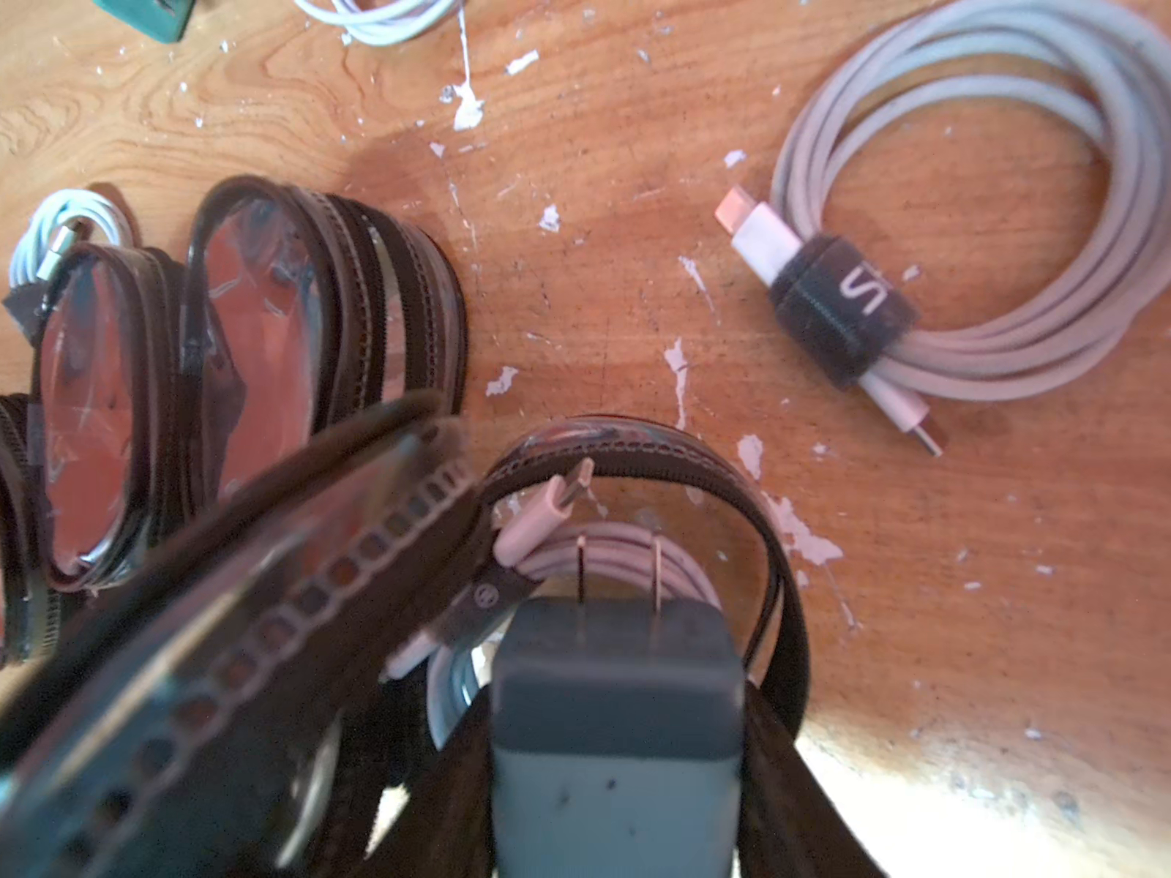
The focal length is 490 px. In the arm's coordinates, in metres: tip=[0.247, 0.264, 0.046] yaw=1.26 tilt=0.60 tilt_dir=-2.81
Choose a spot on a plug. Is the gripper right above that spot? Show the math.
Plug: at (615, 684)
Where the gripper would land: (622, 708)
Gap right in the image: about 0.008 m
Gap up in the image: about 0.016 m
Image right, in the arm's axes = (cos(yaw), sin(yaw)) = (cos(1.26), sin(1.26)) = (0.306, 0.952)
Image up, in the arm's axes = (-sin(yaw), cos(yaw)) = (-0.952, 0.306)
Move = gap right * image right + gap up * image up = 0.008 * (0.306, 0.952) + 0.016 * (-0.952, 0.306) = (-0.013, 0.013) m
Target = tip + move = (0.247, 0.264) + (-0.013, 0.013) = (0.234, 0.277) m
Length of the move = sqrt((-0.013)^2 + 0.013^2) = 0.018 m
Lined up (within 0.02 m)? 0.018 < 0.02, so yes
